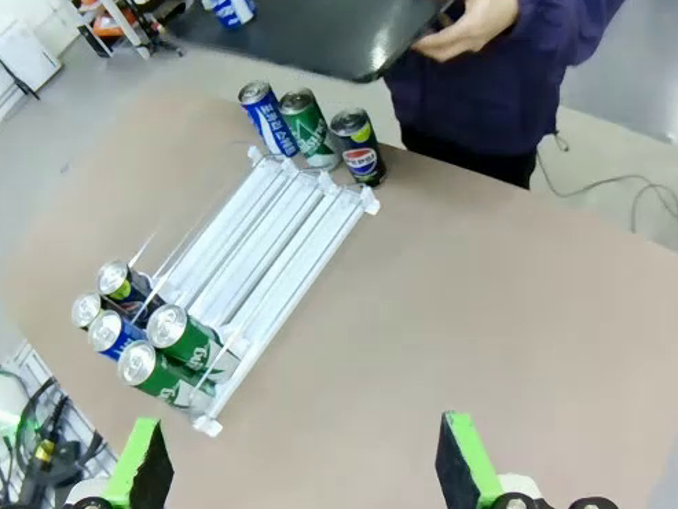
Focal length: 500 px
Q: depth check: pixel <561, 307> beyond pixel <572, 92>? Write 1 for yes and 0 for no.
A: 0
Q: So how far away from us is pixel <667, 311> in this picture? Use cm. Round it.
A: 49
Q: Measure how far pixel <572, 92> and pixel <559, 447> are from each other. Use cm. Round it.
A: 180
Q: I need to know which of pixel <611, 92> and pixel <136, 22> is farther from the camera.
A: pixel <136, 22>
Q: distance from camera to pixel <559, 447>? Use cm. Round it.
A: 46
Q: How far away from the viewer does pixel <233, 407> sit? Use cm. Round it.
A: 59
